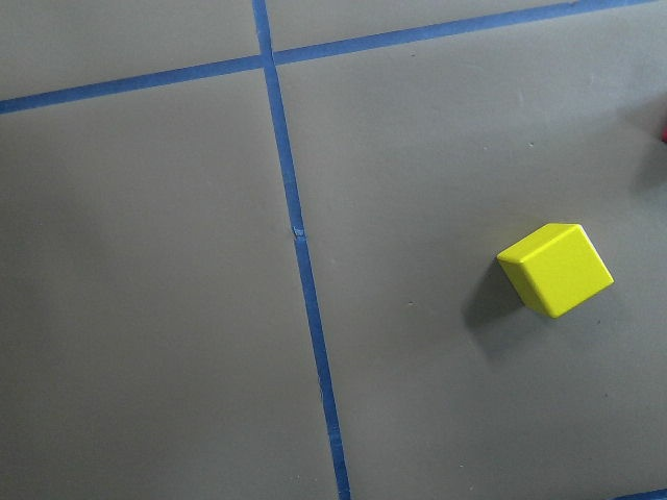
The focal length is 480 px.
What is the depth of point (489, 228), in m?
0.377
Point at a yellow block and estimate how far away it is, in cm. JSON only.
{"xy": [554, 268], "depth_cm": 33.0}
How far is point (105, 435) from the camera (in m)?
0.384
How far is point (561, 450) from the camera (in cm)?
38.9
